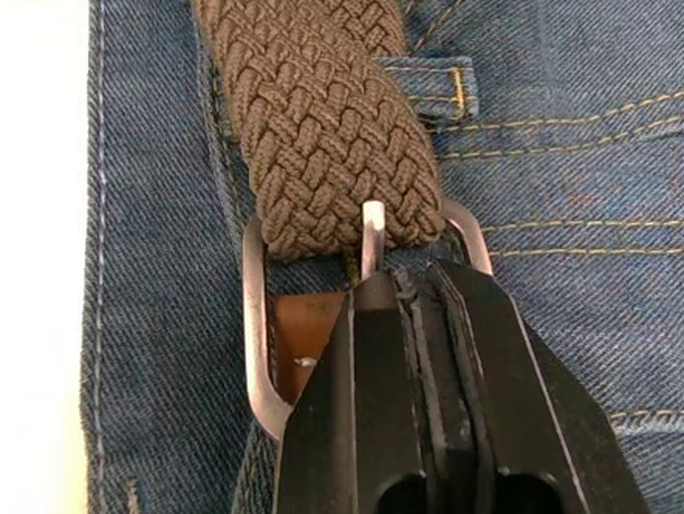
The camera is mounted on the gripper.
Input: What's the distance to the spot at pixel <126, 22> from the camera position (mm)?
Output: 136
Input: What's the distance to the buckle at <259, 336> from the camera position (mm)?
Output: 94
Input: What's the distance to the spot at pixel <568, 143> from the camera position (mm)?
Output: 125
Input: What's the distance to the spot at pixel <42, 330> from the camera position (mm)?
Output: 125
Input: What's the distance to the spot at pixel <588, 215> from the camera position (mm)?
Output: 113
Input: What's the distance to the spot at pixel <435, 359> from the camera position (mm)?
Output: 69
